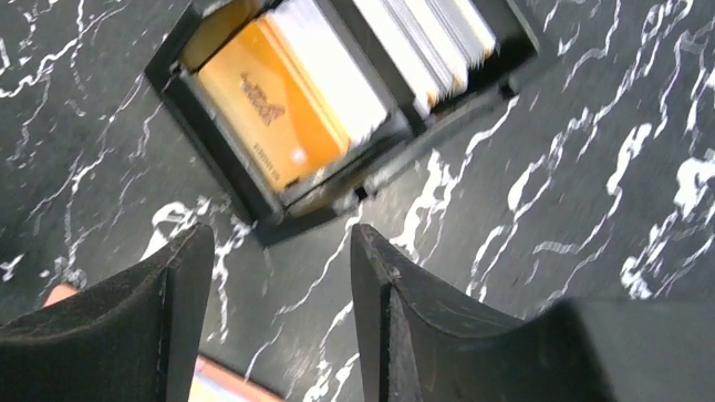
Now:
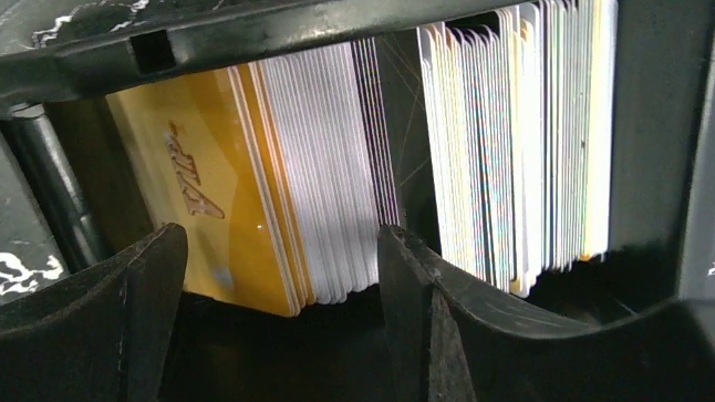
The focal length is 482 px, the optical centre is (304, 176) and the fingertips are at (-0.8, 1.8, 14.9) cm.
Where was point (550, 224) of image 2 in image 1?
[455, 37]
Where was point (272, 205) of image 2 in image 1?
[307, 89]
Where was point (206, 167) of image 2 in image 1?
[266, 86]
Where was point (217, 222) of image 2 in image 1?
[282, 118]
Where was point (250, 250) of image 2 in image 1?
[305, 123]
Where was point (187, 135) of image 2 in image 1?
[251, 74]
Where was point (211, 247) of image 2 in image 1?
[285, 139]
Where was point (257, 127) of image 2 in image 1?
[283, 50]
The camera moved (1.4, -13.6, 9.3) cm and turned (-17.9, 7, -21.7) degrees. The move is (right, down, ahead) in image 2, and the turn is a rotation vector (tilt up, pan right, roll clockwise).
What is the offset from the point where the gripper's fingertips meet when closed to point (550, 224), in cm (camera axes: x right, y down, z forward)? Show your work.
In image 1: (455, 37)
Lens distortion: small
Without the rotation = (455, 37) rotated by (17.9, -7, 21.7) degrees = (482, -69)
Parallax in y = -69 − 224 = -293 px
Pixels from centre = -69 − 176 = -245 px
Depth = (focal length × move down − pixels from centre × move ahead) / parallax = (482 × (-13.6) − (-245) × 9.3) / (-293) = (-6555.2 − (-2278.5)) / (-293) = -4276.7 / (-293) = 14.6 cm
Right of the camera = (x − centre x) × depth / focal length = (550 − 304) × 14.6 / 482 = 7.5 cm
Down from the camera = (y − centre y) × depth / focal length = (224 − 176) × 14.6 / 482 = 1.5 cm
Offset = (right, down, depth) − fingertips = (7.5, 1.5, 14.6) − (-0.8, 1.8, 14.9) = (8.3, -0.3, -0.3) cm
Between the fingers? no
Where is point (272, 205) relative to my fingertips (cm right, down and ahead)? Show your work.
In image 1: (307, 89)
Lens distortion: small
Without the rotation = (307, 89) rotated by (17.9, -7, 21.7) degrees = (312, -82)
Parallax in y = -82 − 205 = -287 px
Pixels from centre = -82 − 176 = -258 px
Depth = (focal length × move down − pixels from centre × move ahead) / parallax = (482 × (-13.6) − (-258) × 9.3) / (-287) = (-6555.2 − (-2399.4)) / (-287) = -4155.8 / (-287) = 14.5 cm
Right of the camera = (x − centre x) × depth / focal length = (272 − 304) × 14.5 / 482 = -1.0 cm
Down from the camera = (y − centre y) × depth / focal length = (205 − 176) × 14.5 / 482 = 0.9 cm
Offset = (right, down, depth) − fingertips = (-1.0, 0.9, 14.5) − (-0.8, 1.8, 14.9) = (-0.2, -0.9, -0.4) cm
Between the fingers? yes
